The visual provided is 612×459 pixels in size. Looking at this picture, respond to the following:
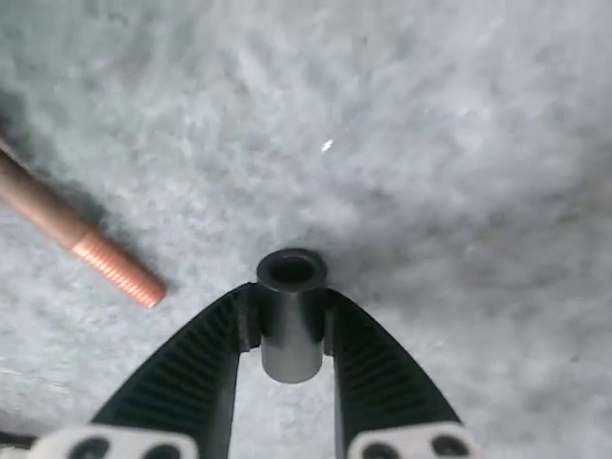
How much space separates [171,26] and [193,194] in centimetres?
4.0

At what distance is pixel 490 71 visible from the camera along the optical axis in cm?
8.4

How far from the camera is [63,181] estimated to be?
0.116m

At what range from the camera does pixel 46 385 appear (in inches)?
7.43

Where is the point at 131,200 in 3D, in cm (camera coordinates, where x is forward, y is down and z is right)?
(11.6, -0.8, -4.9)

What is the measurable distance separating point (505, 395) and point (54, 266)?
0.501 ft

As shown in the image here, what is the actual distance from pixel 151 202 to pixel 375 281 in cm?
6.5

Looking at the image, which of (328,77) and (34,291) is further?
(34,291)

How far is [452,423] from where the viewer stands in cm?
8.1

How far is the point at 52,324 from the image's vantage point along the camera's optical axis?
6.23 inches

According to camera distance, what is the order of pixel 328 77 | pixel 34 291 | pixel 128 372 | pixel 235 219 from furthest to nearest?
pixel 128 372, pixel 34 291, pixel 235 219, pixel 328 77

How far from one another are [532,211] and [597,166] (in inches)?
0.62

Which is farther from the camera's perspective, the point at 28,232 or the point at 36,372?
the point at 36,372

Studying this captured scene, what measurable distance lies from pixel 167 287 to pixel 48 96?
0.205 ft

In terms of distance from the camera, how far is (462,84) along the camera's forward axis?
86 millimetres

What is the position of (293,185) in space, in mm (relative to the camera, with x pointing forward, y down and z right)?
(106, -11, -5)

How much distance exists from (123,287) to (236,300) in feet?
0.116

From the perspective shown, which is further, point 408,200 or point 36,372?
point 36,372

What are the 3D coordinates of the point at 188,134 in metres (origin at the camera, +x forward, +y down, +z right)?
(0.101, -0.022, -0.030)

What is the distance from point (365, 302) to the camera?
0.127 metres

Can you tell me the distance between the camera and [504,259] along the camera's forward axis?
110 mm

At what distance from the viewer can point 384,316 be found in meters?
0.129

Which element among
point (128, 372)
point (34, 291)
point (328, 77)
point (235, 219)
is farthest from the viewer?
point (128, 372)
